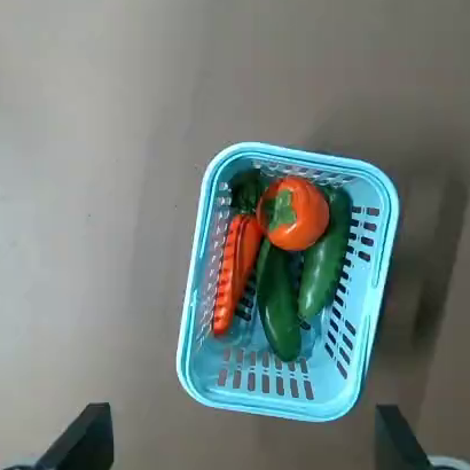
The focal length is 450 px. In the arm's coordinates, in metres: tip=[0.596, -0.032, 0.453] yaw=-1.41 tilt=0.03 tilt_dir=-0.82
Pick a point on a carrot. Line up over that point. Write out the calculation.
Carrot: pixel (244, 230)
Where the gripper would land: (257, 263)
Gap right in the picture ≈ -0.015 m
Gap up in the picture ≈ 0.043 m
Picture right, in the arm's axes = (cos(yaw), sin(yaw)) = (cos(-1.41), sin(-1.41)) = (0.160, -0.987)
Picture up, in the arm's axes = (-sin(yaw), cos(yaw)) = (0.987, 0.160)
Move = gap right × picture right + gap up × picture up = -0.015 × (0.160, -0.987) + 0.043 × (0.987, 0.160) = (0.040, 0.022) m
Target = tip + move = (0.596, -0.032) + (0.040, 0.022) = (0.636, -0.010) m
Distance to move = √(0.040² + 0.022²) = 0.046 m
Lined up before the move (within 0.02 m)? 0.046 ≥ 0.02, so no
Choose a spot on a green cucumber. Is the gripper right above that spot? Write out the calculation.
Green cucumber: pixel (275, 294)
Where the gripper would land: (257, 263)
Gap right in the picture ≈ 0.023 m
Gap up in the picture ≈ -0.038 m
Picture right, in the arm's axes = (cos(yaw), sin(yaw)) = (cos(-1.41), sin(-1.41)) = (0.160, -0.987)
Picture up, in the arm's axes = (-sin(yaw), cos(yaw)) = (0.987, 0.160)
Move = gap right × picture right + gap up × picture up = 0.023 × (0.160, -0.987) + (-0.038) × (0.987, 0.160) = (-0.034, -0.029) m
Target = tip + move = (0.596, -0.032) + (-0.034, -0.029) = (0.562, -0.061) m
Distance to move = √((-0.034)² + (-0.029)²) = 0.045 m
Lined up (within 0.02 m)? 0.045 ≥ 0.02, so no
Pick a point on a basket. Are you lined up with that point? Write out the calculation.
Basket: pixel (232, 371)
Where the gripper would land: (257, 263)
Gap right in the picture ≈ -0.031 m
Gap up in the picture ≈ -0.123 m
Picture right, in the arm's axes = (cos(yaw), sin(yaw)) = (cos(-1.41), sin(-1.41)) = (0.160, -0.987)
Picture up, in the arm's axes = (-sin(yaw), cos(yaw)) = (0.987, 0.160)
Move = gap right × picture right + gap up × picture up = -0.031 × (0.160, -0.987) + (-0.123) × (0.987, 0.160) = (-0.126, 0.011) m
Target = tip + move = (0.596, -0.032) + (-0.126, 0.011) = (0.470, -0.021) m
Distance to move = √((-0.126)² + 0.011²) = 0.126 m
Lined up (within 0.02 m)? 0.126 ≥ 0.02, so no
